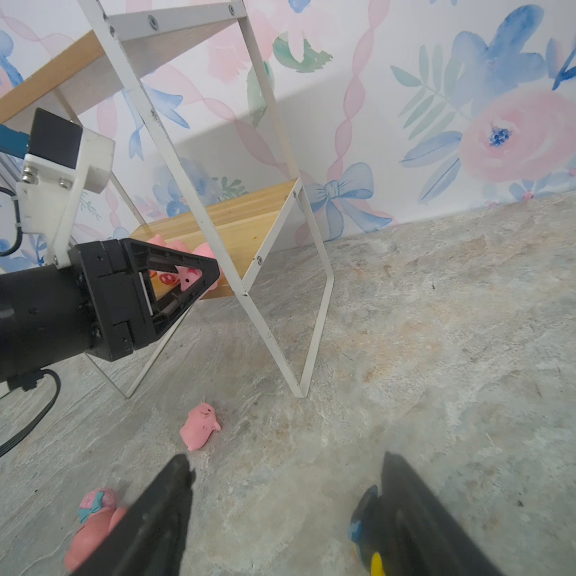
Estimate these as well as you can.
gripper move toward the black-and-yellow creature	5 cm right, 14 cm down, 6 cm forward
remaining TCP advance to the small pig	19 cm
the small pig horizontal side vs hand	left
